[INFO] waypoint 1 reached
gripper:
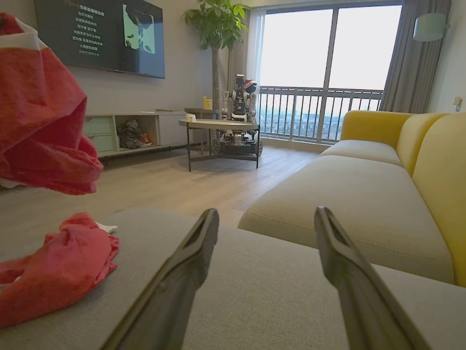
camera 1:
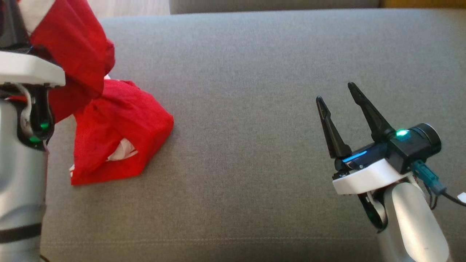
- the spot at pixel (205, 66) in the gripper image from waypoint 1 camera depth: 3.74 m
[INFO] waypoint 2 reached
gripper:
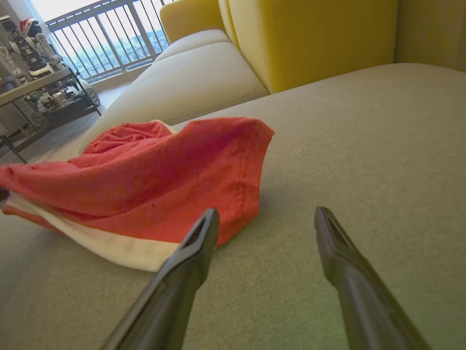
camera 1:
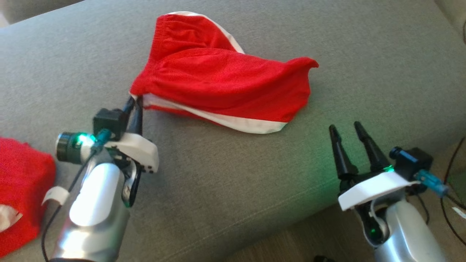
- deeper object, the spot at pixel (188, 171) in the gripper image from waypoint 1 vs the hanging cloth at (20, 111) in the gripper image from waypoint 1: the spot at pixel (188, 171) in the gripper image from waypoint 1
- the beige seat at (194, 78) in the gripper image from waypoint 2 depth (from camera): 0.89 m
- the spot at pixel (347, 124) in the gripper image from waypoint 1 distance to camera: 2.67 m
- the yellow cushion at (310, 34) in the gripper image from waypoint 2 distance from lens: 0.54 m
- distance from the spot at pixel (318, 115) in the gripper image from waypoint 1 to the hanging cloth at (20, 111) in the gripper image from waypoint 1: 4.03 m
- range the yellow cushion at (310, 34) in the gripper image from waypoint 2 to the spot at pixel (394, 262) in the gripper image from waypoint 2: 0.54 m
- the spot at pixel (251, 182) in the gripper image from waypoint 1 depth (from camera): 2.11 m
